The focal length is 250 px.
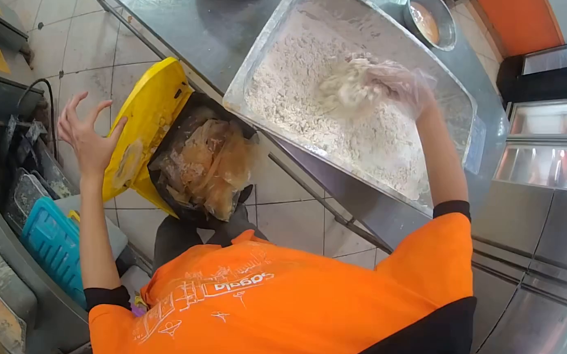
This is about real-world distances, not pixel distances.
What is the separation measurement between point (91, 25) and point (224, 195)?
50.02 inches

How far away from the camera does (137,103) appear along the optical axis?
432mm

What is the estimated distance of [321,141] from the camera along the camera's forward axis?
18.69 inches

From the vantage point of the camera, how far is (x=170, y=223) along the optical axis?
2.645 ft

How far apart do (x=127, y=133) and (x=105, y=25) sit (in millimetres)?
1105

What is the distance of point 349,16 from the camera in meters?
0.438

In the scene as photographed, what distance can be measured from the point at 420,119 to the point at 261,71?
0.297m

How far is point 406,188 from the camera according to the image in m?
0.583

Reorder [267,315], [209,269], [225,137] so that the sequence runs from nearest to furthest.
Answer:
[267,315], [209,269], [225,137]

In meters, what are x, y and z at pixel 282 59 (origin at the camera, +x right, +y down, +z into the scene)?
(0.000, -0.239, 0.477)

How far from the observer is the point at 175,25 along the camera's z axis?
42.9 cm

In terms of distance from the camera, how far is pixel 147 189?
0.889 metres

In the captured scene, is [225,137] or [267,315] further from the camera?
[225,137]

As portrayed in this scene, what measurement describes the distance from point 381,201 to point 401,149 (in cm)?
14.2

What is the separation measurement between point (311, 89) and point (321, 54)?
0.090 meters

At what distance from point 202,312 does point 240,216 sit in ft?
1.794

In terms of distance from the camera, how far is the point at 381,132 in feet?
1.860

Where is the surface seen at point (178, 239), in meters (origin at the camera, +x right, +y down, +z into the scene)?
(-0.351, 0.218, 0.781)

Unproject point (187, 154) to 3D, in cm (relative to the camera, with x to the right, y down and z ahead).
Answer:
(-31.2, -7.0, 78.1)

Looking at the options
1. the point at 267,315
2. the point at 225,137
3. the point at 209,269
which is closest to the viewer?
the point at 267,315

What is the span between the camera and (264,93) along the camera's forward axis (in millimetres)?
442
